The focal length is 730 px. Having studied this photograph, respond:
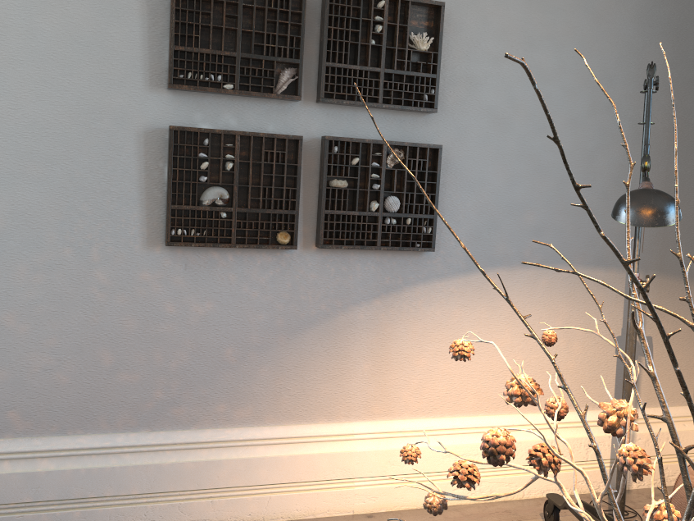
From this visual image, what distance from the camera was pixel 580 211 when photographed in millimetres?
3074

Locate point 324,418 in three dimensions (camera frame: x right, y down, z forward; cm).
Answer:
(-9, 61, 282)

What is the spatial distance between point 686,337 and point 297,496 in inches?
74.6

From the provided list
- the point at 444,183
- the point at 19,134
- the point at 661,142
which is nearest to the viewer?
the point at 19,134

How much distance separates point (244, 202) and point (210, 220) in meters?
0.14

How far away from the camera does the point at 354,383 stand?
2.84 meters

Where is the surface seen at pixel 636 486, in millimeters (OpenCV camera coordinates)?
(1292, 1010, 3217)

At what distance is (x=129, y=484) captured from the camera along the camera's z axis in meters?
2.58

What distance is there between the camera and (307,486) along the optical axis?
110 inches

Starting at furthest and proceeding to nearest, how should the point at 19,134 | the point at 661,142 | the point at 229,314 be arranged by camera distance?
the point at 661,142
the point at 229,314
the point at 19,134

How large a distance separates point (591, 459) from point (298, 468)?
131 centimetres

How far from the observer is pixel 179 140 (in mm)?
2559

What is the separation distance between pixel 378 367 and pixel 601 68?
5.16ft

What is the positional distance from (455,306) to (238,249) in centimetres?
91

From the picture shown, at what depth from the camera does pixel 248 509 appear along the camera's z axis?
2717 millimetres

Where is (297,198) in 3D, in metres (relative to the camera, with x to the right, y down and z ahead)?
(-0.18, -0.22, 2.65)

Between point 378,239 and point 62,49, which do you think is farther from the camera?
point 378,239

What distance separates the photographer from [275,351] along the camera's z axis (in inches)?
108

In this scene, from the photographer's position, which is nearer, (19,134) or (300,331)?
(19,134)

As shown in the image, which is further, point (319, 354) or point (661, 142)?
point (661, 142)

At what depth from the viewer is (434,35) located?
2.80 m

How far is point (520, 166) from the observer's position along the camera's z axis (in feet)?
9.77

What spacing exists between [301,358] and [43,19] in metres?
1.48
